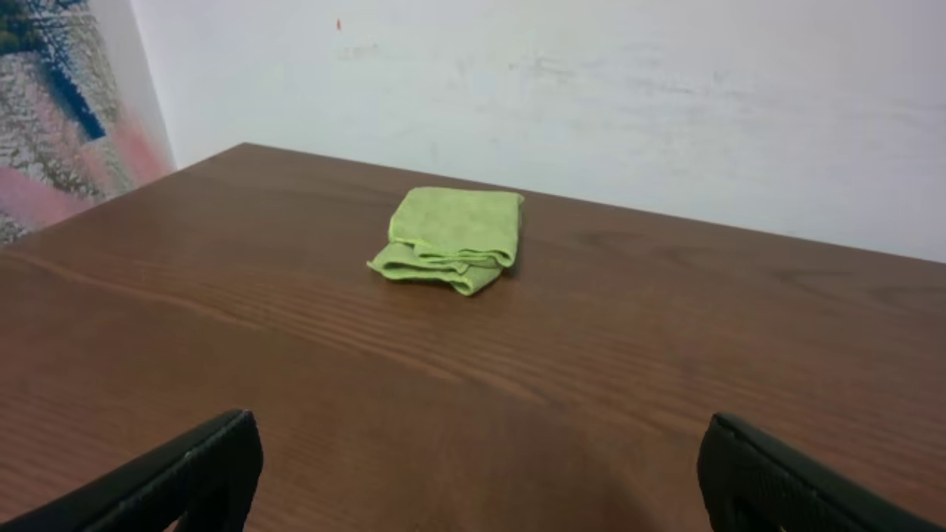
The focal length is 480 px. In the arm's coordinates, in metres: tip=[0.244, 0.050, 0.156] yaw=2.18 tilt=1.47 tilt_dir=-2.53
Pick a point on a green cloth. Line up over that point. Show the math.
Green cloth: pixel (454, 226)
Where the gripper would land: below the picture
Error right in the picture: about -0.014 m
Error up in the picture: about 0.338 m
Picture right, in the arm's axes = (cos(yaw), sin(yaw)) = (cos(2.18), sin(2.18)) = (-0.572, 0.820)
Picture up, in the arm's axes = (-sin(yaw), cos(yaw)) = (-0.820, -0.572)
Move = error right * picture right + error up * picture up = -0.014 * (-0.572, 0.820) + 0.338 * (-0.820, -0.572) = (-0.269, -0.205) m
Goal = tip + move = (0.244, 0.050) + (-0.269, -0.205) = (-0.025, -0.155) m
Length of the move = sqrt((-0.269)^2 + (-0.205)^2) = 0.338 m
Lined up before moving (within 0.02 m)? 0.338 >= 0.02, so no
